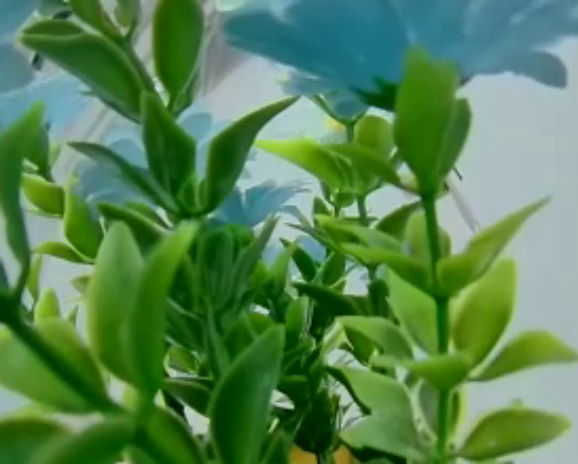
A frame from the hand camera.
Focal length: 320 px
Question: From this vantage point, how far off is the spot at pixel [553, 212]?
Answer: That's 433 mm.

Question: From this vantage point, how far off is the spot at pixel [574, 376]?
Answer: That's 323 mm.

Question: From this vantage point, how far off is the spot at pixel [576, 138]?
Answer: That's 443 mm.

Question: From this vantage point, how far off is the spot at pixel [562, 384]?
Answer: That's 329 mm.

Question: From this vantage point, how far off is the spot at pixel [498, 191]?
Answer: That's 508 mm.

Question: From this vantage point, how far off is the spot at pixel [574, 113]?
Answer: That's 458 mm.

